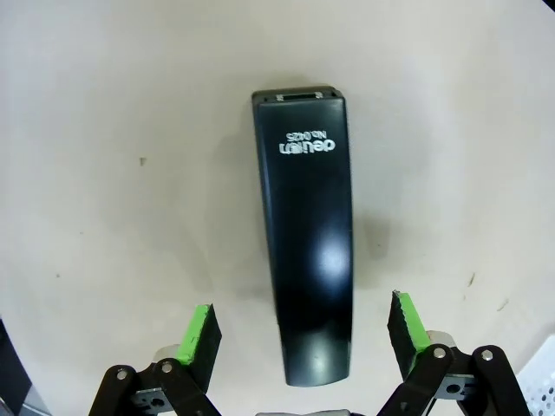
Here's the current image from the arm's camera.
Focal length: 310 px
By my estimate, the surface at (x=252, y=153) is 5.3 inches from the camera.
The range from the camera to the surface at (x=205, y=348) is 4.6 inches.
The picture puts the surface at (x=79, y=207) at a depth of 5.0 inches.
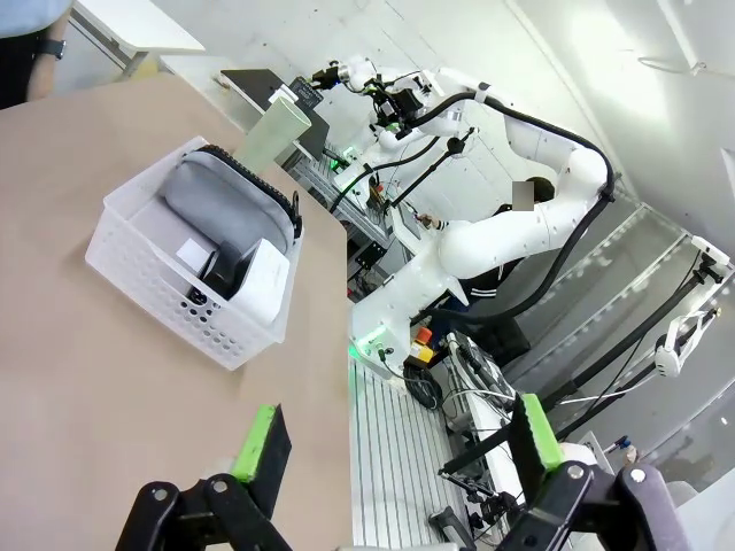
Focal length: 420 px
By my estimate, the basket at (x=173, y=293) is 15.3 inches from the camera.
The range from the camera to the green cup at (x=273, y=129) is 31.2 inches.
The picture puts the surface at (x=98, y=493) at a depth of 9.9 inches.
